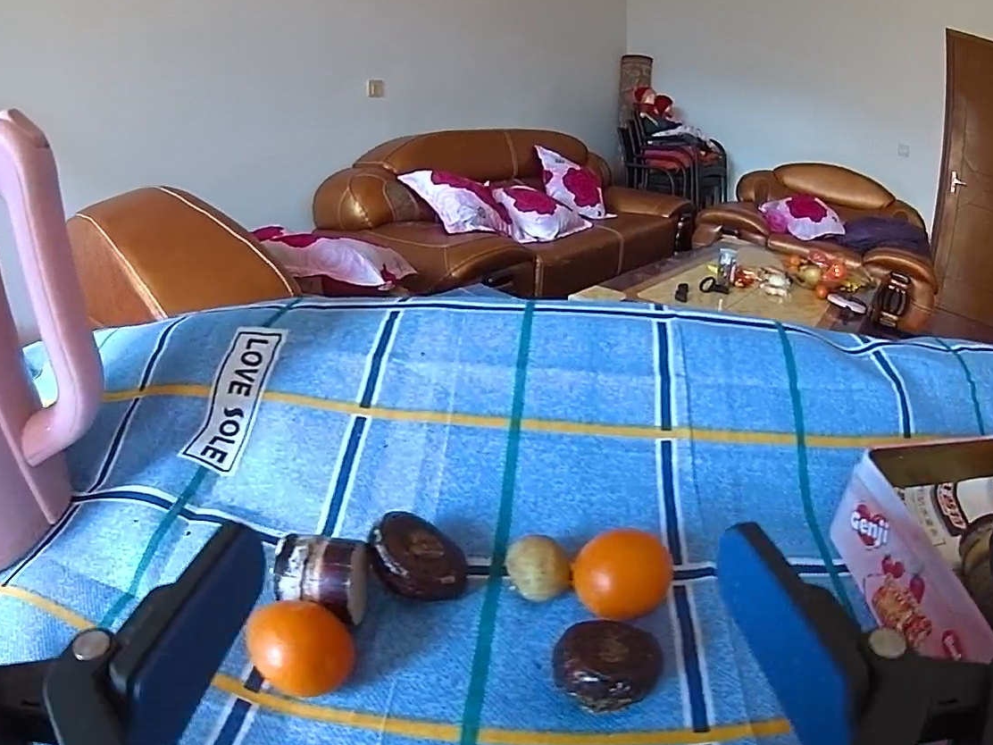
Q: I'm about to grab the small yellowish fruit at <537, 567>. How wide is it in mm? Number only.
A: 24
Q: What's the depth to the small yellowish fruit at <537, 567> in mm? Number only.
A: 196
